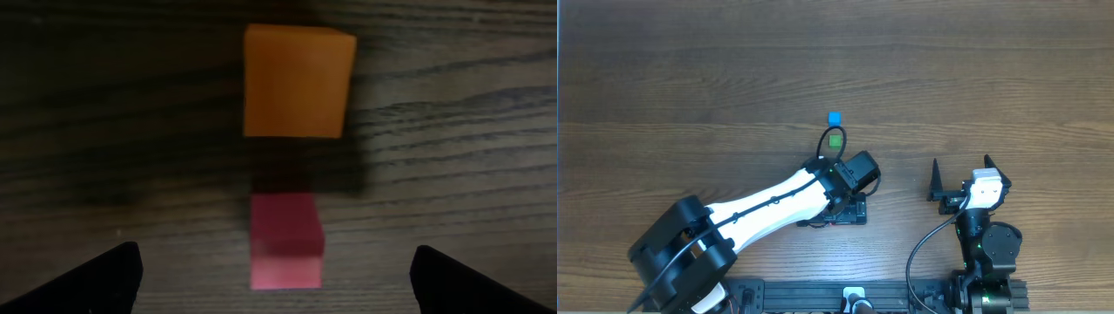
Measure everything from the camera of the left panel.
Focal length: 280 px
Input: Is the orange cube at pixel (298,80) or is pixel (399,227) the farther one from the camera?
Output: pixel (399,227)
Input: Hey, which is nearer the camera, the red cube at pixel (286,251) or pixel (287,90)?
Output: pixel (287,90)
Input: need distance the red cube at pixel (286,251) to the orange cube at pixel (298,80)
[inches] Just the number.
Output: 2
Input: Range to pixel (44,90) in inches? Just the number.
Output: 4
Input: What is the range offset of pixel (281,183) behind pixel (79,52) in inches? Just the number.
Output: 1
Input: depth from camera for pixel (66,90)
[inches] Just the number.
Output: 4
